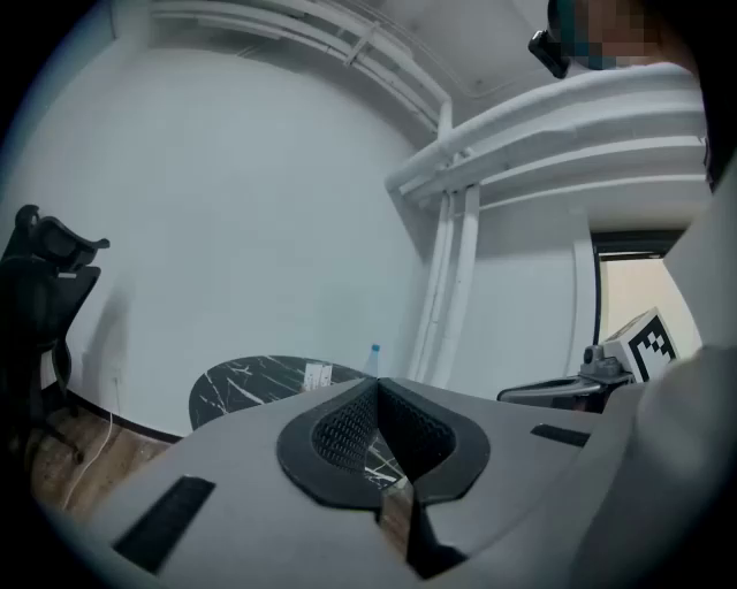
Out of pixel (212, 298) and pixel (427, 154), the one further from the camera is pixel (427, 154).
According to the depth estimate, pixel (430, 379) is 86.9 centimetres from the camera.
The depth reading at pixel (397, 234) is 124.8 centimetres.
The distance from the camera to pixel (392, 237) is 122.1 centimetres.
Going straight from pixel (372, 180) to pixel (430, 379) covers 134.8 centimetres.
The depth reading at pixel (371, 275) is 113.8 centimetres.
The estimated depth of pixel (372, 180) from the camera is 112.1 centimetres.
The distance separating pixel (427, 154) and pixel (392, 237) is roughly 59.0 centimetres.
